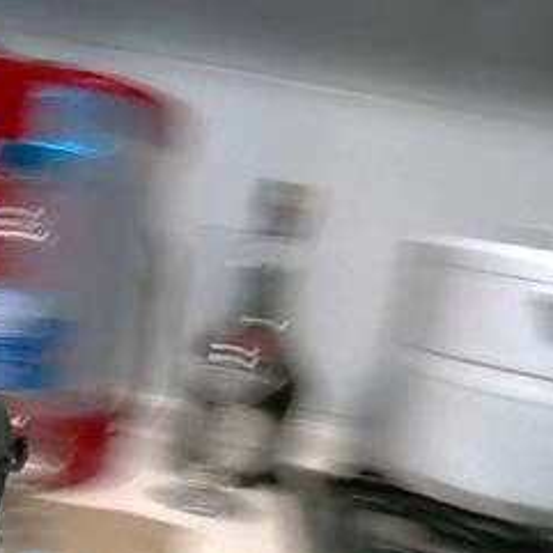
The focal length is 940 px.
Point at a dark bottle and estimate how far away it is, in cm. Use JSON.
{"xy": [242, 377], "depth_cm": 65.4}
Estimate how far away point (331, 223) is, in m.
0.805
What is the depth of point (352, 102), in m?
0.803
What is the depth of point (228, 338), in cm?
67.8
